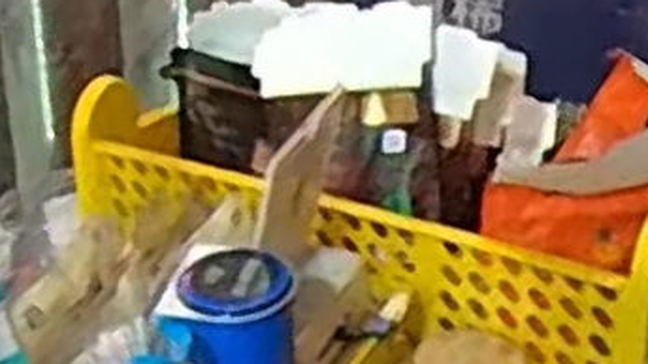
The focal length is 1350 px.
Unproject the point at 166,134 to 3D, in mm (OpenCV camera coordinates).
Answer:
(-137, -41, 1165)

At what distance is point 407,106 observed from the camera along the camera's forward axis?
1.049 meters

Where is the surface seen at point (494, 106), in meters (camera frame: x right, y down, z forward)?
(0.134, -0.060, 1.072)

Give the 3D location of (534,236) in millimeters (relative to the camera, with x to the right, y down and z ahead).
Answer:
(148, 38, 962)

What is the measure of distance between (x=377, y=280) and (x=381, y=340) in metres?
0.061

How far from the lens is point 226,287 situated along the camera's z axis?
819 mm

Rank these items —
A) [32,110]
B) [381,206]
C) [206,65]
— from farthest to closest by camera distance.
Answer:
[32,110], [206,65], [381,206]

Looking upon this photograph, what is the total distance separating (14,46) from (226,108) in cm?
67.6

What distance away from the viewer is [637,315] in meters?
0.914

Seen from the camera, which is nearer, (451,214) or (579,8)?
(451,214)

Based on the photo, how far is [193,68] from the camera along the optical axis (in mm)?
1122

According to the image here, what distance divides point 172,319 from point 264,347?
0.193 feet

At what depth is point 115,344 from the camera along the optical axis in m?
0.794

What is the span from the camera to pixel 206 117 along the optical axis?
1150 millimetres

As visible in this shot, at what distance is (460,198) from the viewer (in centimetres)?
106.3

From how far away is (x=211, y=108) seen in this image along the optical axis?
115.3cm

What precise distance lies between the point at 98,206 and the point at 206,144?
13.3cm

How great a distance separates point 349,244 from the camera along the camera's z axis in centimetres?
99.8

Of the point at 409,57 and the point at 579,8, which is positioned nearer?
the point at 409,57

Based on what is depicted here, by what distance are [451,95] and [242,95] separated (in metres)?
0.212

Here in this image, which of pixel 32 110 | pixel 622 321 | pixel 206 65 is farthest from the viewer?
pixel 32 110

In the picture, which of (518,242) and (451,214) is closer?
(518,242)

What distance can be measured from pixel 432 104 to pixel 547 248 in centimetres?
14.4
